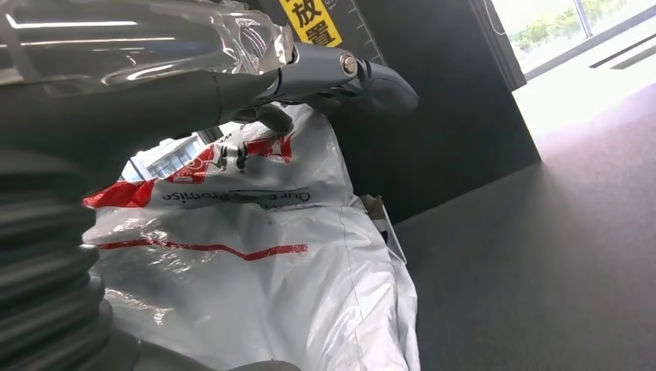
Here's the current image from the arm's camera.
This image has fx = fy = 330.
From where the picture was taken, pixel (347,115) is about 21.9 cm away.
